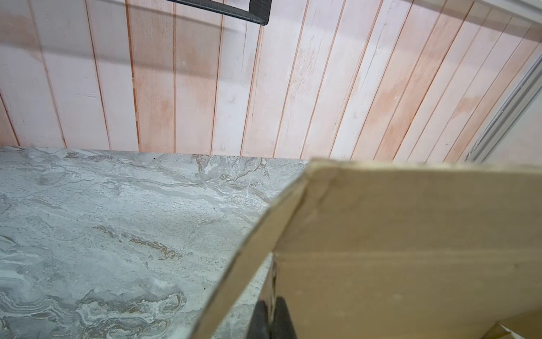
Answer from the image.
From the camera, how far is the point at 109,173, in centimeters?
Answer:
40.7 cm.
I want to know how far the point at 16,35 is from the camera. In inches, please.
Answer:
13.7 in.
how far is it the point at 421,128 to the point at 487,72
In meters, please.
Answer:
0.187 m.
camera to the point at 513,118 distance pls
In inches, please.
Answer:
25.8 in.
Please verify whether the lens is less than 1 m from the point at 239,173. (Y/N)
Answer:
Y.
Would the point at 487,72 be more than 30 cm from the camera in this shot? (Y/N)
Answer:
Y.
